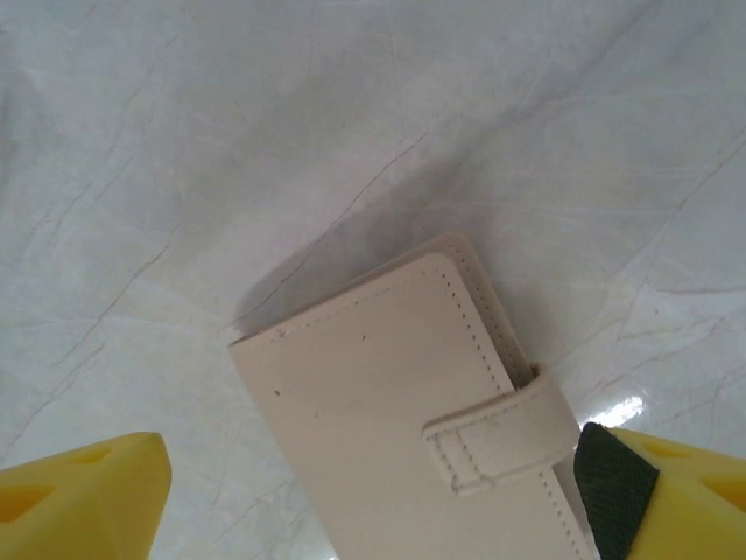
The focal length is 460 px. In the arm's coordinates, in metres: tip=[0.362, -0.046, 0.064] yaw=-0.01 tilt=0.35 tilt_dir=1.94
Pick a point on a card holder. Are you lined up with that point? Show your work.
Card holder: pixel (396, 408)
Where the gripper would land: (389, 398)
Offset right in the picture: about 0.002 m
Offset up in the picture: about -0.003 m
Picture right, in the arm's axes = (cos(yaw), sin(yaw)) = (cos(-0.01), sin(-0.01)) = (1.000, -0.010)
Picture up, in the arm's axes = (-sin(yaw), cos(yaw)) = (0.010, 1.000)
Move = offset right * picture right + offset up * picture up = 0.002 * (1.000, -0.010) + (-0.003) * (0.010, 1.000) = (0.002, -0.003) m
Goal = tip + move = (0.362, -0.046) + (0.002, -0.003) = (0.364, -0.049) m
Distance to move = sqrt(0.002^2 + (-0.003)^2) = 0.004 m
Lined up (within 0.02 m)? 0.004 < 0.02, so yes
